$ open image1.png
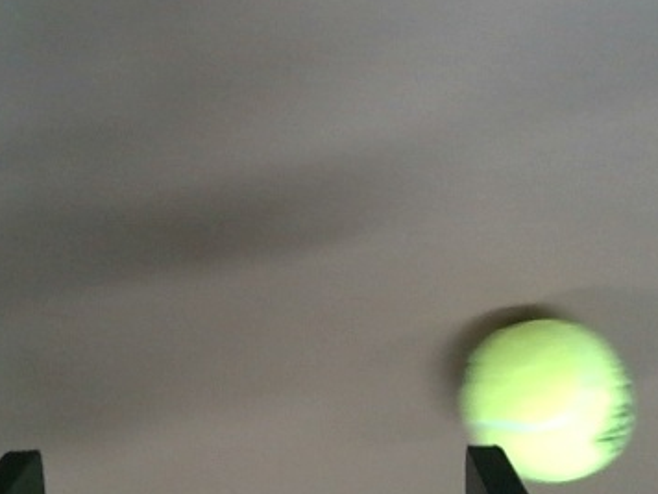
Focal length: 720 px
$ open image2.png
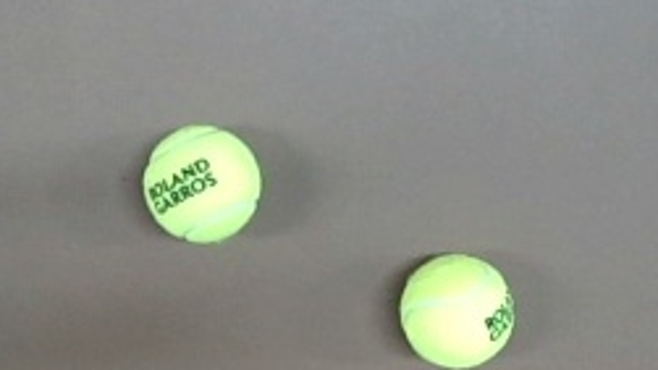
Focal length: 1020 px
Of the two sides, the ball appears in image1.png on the right.
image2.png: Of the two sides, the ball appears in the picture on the left.
